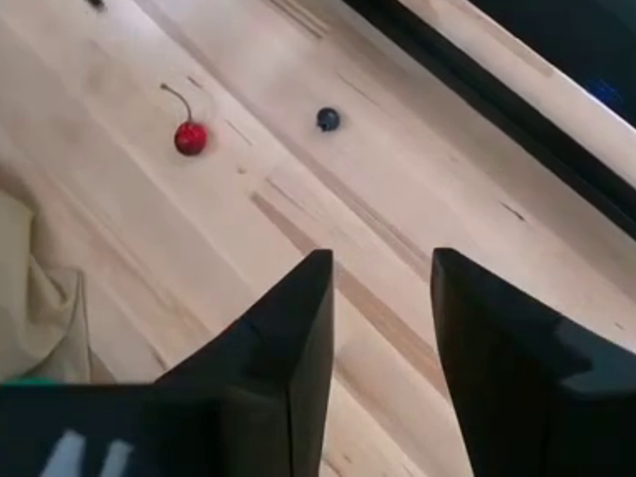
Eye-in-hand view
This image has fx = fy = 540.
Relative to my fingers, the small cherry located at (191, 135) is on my left.
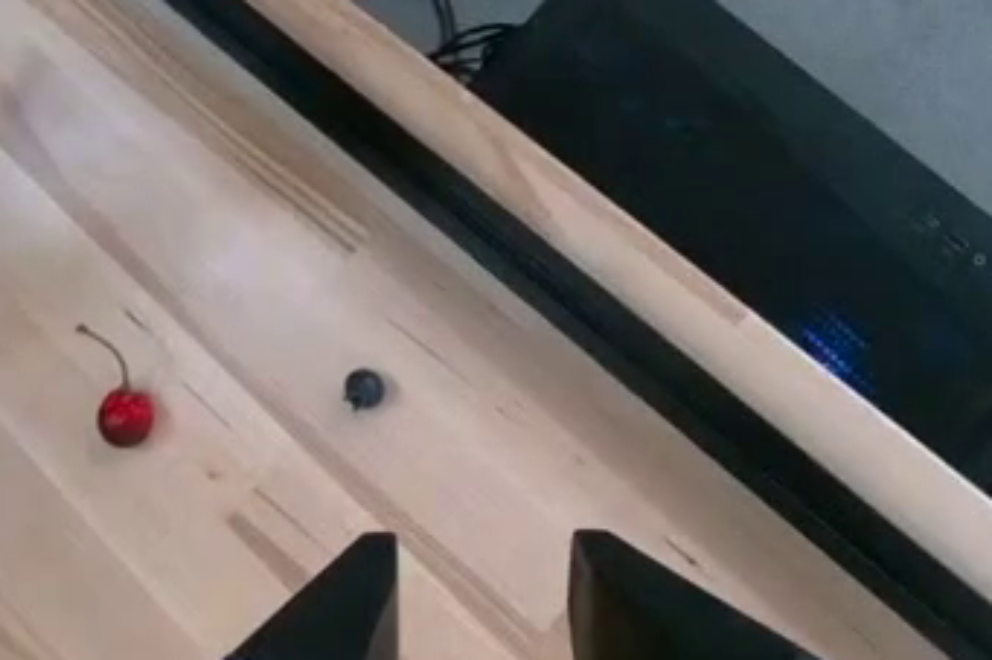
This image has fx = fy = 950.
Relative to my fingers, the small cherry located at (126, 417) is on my left.
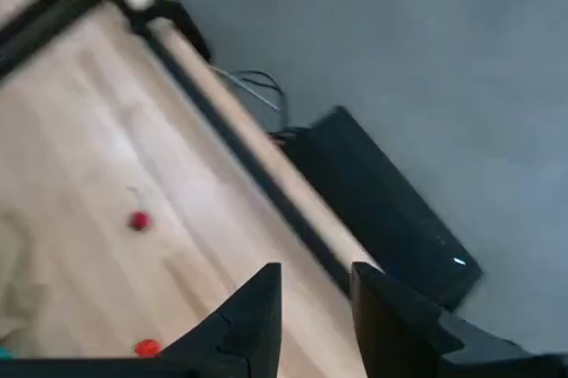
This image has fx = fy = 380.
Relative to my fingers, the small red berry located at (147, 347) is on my left.
